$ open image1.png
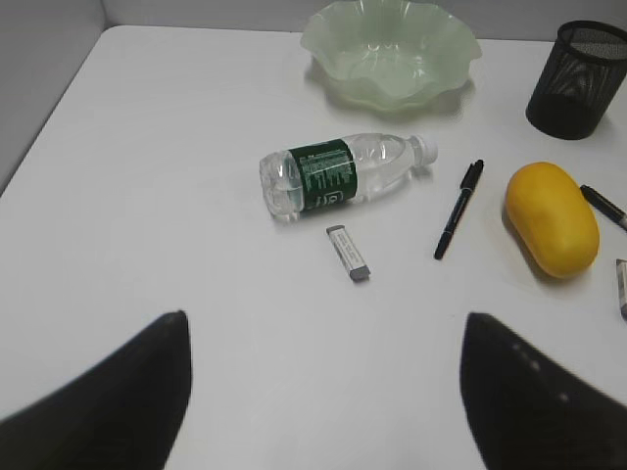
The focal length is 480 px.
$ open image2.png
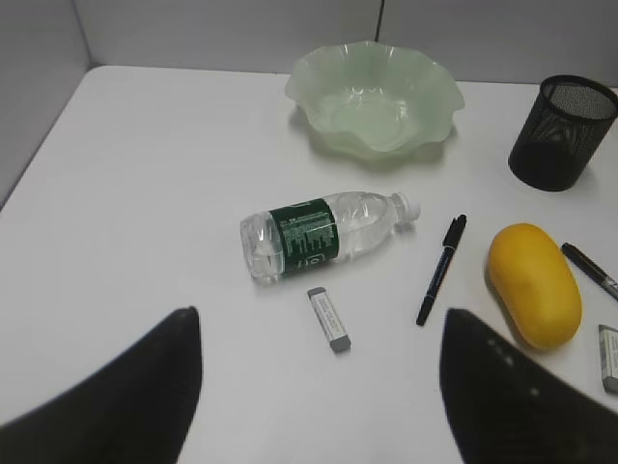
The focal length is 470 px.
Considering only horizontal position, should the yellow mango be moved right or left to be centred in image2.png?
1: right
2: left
2

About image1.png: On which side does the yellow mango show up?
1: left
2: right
2

